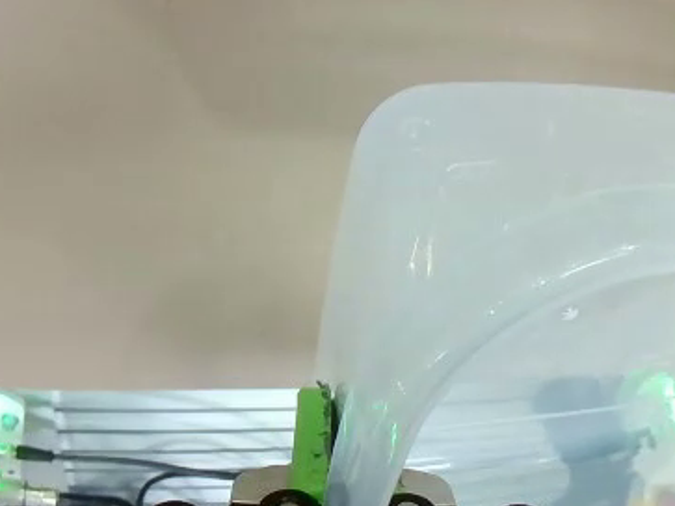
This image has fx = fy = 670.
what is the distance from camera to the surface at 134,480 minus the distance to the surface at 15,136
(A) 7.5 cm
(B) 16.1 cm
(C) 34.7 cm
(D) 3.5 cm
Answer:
(C)
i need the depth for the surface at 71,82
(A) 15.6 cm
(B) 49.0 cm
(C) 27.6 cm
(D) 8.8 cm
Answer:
(C)
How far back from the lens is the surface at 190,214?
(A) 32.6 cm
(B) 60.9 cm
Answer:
(A)
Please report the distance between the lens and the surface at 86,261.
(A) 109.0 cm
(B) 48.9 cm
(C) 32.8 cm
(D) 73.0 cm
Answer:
(C)
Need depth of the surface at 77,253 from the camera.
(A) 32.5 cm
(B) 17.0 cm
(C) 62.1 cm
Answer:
(A)
